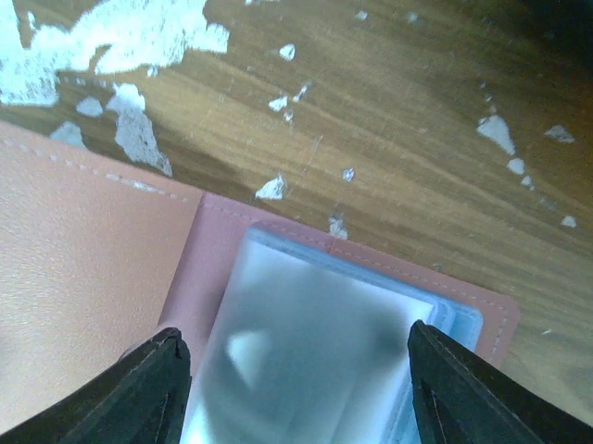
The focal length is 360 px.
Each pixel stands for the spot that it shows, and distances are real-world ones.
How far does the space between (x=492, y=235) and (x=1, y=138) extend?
15.4cm

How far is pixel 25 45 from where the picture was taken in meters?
0.11

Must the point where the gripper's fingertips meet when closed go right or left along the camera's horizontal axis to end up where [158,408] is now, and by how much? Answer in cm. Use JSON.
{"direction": "left", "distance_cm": 3.1}

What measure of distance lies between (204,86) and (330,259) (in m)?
0.07

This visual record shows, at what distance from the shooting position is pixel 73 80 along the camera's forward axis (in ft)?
0.36

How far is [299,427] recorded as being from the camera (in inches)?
4.01

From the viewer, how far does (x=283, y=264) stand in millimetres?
101

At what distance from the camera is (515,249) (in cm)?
11.0

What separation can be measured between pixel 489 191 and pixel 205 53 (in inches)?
3.80

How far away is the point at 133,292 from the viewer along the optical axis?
110mm

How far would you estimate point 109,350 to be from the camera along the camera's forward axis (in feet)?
0.37

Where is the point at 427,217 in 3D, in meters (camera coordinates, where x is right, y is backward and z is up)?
(0.039, -0.110, 0.002)

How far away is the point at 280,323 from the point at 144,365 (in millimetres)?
39

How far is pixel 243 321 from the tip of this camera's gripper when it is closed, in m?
0.02

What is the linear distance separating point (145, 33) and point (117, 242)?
0.212 feet

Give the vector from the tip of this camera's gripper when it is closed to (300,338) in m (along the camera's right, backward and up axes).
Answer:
(0.000, -0.004, 0.001)

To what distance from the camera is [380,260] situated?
11.1 centimetres

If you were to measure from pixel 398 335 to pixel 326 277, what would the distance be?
2.5 cm

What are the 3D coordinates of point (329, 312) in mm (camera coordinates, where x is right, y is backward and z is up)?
(9, -99, -24)

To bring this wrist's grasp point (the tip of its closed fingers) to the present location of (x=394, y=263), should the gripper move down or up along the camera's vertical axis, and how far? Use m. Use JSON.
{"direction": "up", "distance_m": 0.021}

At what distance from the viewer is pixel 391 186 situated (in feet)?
0.36

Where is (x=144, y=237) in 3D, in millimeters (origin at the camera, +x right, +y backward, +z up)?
(-47, -110, -4)
